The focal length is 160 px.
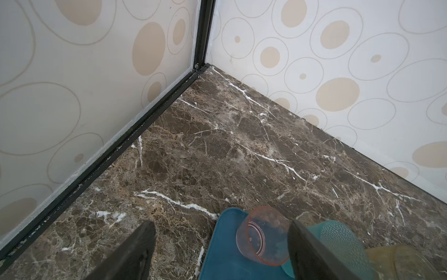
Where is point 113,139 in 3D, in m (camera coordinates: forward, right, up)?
(0.368, -0.257, 0.001)

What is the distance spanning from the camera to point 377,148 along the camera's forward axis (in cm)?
53.4

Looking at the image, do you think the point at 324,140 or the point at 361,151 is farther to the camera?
the point at 361,151

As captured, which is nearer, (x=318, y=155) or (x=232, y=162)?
(x=232, y=162)

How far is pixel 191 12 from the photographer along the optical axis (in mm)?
423

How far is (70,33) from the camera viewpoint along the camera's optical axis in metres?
0.201

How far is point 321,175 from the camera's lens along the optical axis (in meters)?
0.434

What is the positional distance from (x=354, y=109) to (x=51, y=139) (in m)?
0.708

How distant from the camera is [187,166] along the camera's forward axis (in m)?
0.343

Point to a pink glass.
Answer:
(262, 236)

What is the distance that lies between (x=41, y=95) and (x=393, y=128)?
0.788 meters

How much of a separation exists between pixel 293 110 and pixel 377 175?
30.9 centimetres

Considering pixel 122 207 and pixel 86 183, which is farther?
pixel 86 183

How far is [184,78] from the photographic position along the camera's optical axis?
1.771 ft

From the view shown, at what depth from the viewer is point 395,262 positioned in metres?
0.206

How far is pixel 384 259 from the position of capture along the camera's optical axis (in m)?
0.213

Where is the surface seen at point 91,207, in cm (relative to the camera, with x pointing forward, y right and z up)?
(25.9, -21.8, -10.5)

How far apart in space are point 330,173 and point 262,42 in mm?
398
